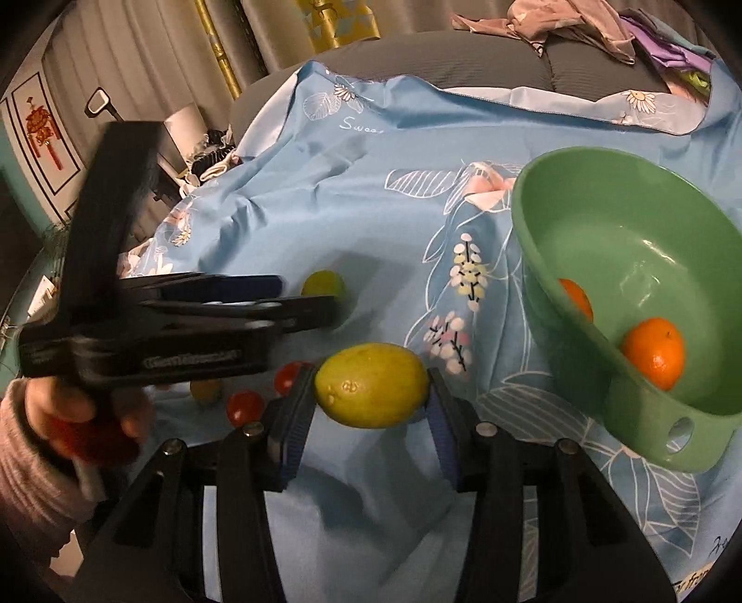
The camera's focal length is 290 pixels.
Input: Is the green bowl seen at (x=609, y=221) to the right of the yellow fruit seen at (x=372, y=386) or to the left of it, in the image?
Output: Right.
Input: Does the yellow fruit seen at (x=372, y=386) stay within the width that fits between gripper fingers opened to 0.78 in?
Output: No.
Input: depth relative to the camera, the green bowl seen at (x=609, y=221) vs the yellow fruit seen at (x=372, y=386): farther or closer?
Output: Farther.
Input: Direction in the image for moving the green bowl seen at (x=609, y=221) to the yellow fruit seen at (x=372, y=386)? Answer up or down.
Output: Down.
